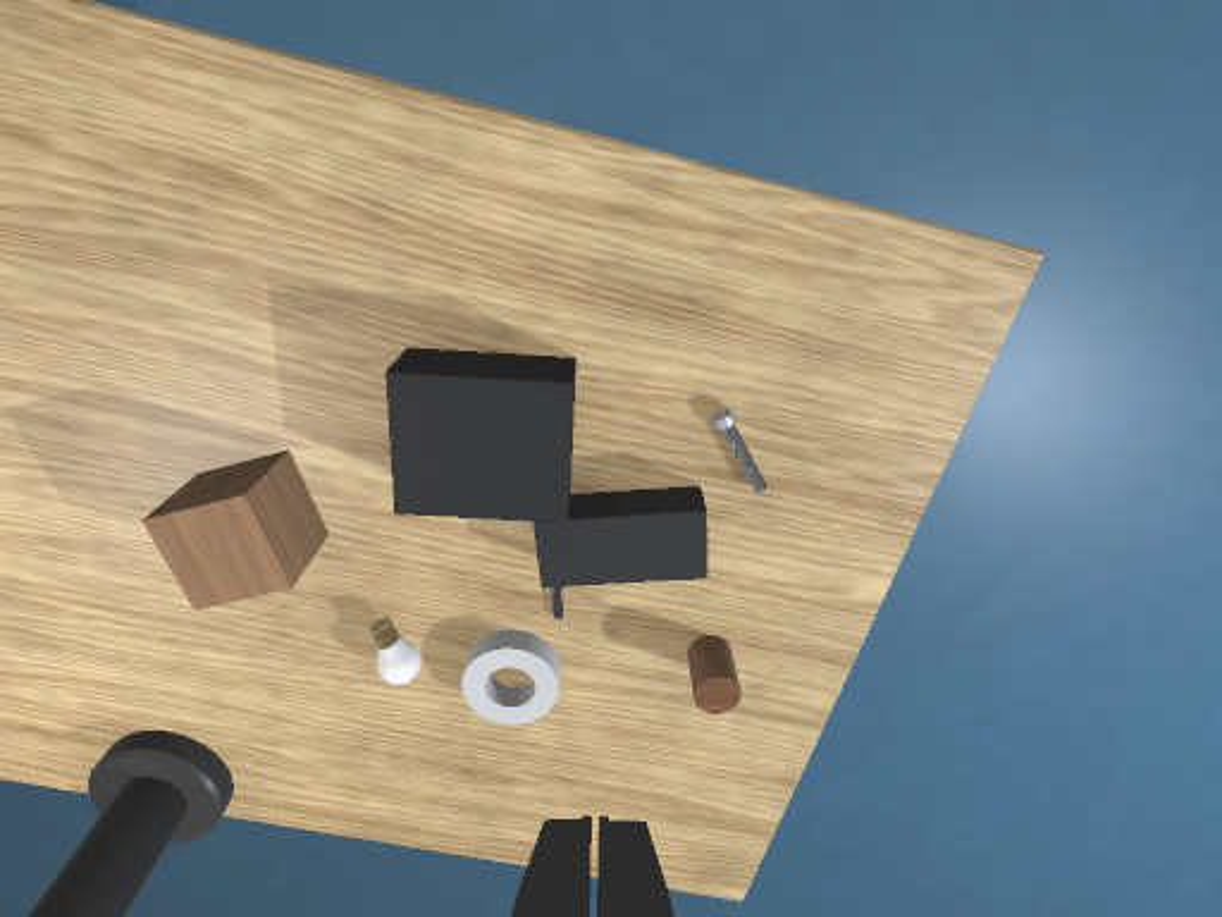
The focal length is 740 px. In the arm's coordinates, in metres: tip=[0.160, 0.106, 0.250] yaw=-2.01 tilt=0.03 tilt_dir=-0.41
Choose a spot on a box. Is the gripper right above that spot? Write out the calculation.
Box: pixel (480, 435)
Where the gripper would land: (606, 318)
Error right in the image: about -0.061 m
Error up in the image: about -0.051 m
Image right, in the arm's axes = (cos(yaw), sin(yaw)) = (cos(-2.01), sin(-2.01)) = (-0.425, -0.905)
Image up, in the arm's axes = (-sin(yaw), cos(yaw)) = (0.905, -0.425)
Move = error right * image right + error up * image up = -0.061 * (-0.425, -0.905) + (-0.051) * (0.905, -0.425) = (-0.020, 0.077) m
Target = tip + move = (0.160, 0.106) + (-0.020, 0.077) = (0.140, 0.183) m
Distance to move = sqrt((-0.020)^2 + 0.077^2) = 0.080 m
Lined up (within 0.02 m)? 0.080 >= 0.02, so no
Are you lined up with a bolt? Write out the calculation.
Bolt: pixel (738, 447)
Where the gripper would land: (606, 318)
Error right in the image: about 0.077 m
Error up in the image: about -0.069 m
Image right, in the arm's axes = (cos(yaw), sin(yaw)) = (cos(-2.01), sin(-2.01)) = (-0.425, -0.905)
Image up, in the arm's axes = (-sin(yaw), cos(yaw)) = (0.905, -0.425)
Move = error right * image right + error up * image up = 0.077 * (-0.425, -0.905) + (-0.069) * (0.905, -0.425) = (-0.095, -0.040) m
Target = tip + move = (0.160, 0.106) + (-0.095, -0.040) = (0.065, 0.066) m
Distance to move = sqrt((-0.095)^2 + (-0.040)^2) = 0.103 m
Lined up (within 0.02 m)? 0.103 >= 0.02, so no
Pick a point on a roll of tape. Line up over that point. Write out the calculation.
Roll of tape: pixel (507, 696)
Where the gripper would land: (606, 318)
Error right in the image: about -0.058 m
Error up in the image: about -0.250 m
Image right, in the arm's axes = (cos(yaw), sin(yaw)) = (cos(-2.01), sin(-2.01)) = (-0.425, -0.905)
Image up, in the arm's axes = (-sin(yaw), cos(yaw)) = (0.905, -0.425)
Move = error right * image right + error up * image up = -0.058 * (-0.425, -0.905) + (-0.250) * (0.905, -0.425) = (-0.202, 0.159) m
Target = tip + move = (0.160, 0.106) + (-0.202, 0.159) = (-0.042, 0.265) m
Distance to move = sqrt((-0.202)^2 + 0.159^2) = 0.257 m
Lined up before moving (within 0.02 m)? 0.257 >= 0.02, so no
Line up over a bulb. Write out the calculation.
Bulb: pixel (395, 653)
Where the gripper would land: (606, 318)
Error right in the image: about -0.125 m
Error up in the image: about -0.207 m
Image right, in the arm's axes = (cos(yaw), sin(yaw)) = (cos(-2.01), sin(-2.01)) = (-0.425, -0.905)
Image up, in the arm's axes = (-sin(yaw), cos(yaw)) = (0.905, -0.425)
Move = error right * image right + error up * image up = -0.125 * (-0.425, -0.905) + (-0.207) * (0.905, -0.425) = (-0.134, 0.201) m
Target = tip + move = (0.160, 0.106) + (-0.134, 0.201) = (0.026, 0.307) m
Distance to move = sqrt((-0.134)^2 + 0.201^2) = 0.242 m
Lined up before moving (within 0.02 m)? 0.242 >= 0.02, so no
